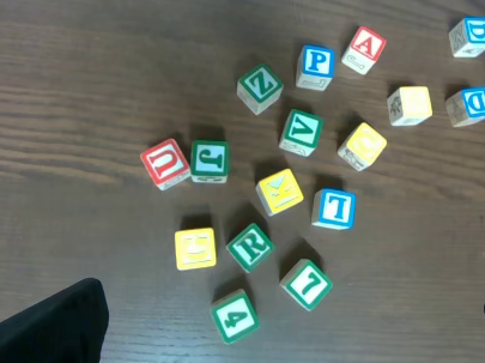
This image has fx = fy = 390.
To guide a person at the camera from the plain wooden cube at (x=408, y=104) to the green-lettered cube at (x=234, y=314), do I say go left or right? left
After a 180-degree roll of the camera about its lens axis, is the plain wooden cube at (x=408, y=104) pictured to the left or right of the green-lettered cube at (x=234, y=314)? left
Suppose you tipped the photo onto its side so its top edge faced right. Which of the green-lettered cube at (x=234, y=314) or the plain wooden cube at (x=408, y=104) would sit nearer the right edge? the plain wooden cube
